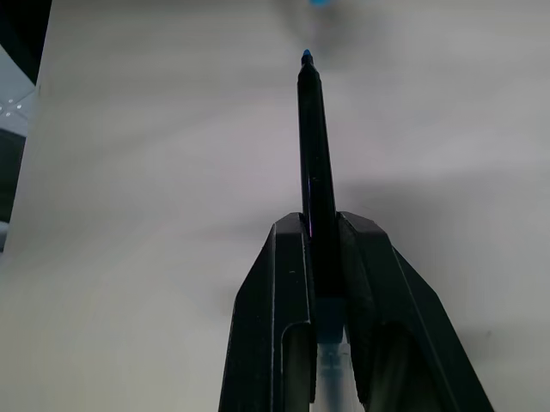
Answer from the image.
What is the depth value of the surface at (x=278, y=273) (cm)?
About 6.8 centimetres.

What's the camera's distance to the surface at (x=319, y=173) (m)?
Close to 0.096 metres.

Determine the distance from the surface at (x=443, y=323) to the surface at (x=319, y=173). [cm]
My estimate is 5.0 centimetres.

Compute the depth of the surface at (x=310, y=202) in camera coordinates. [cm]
Depth: 9.2 centimetres.

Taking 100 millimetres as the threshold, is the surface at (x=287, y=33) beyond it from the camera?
Yes

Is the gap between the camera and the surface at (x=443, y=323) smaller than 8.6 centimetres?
Yes

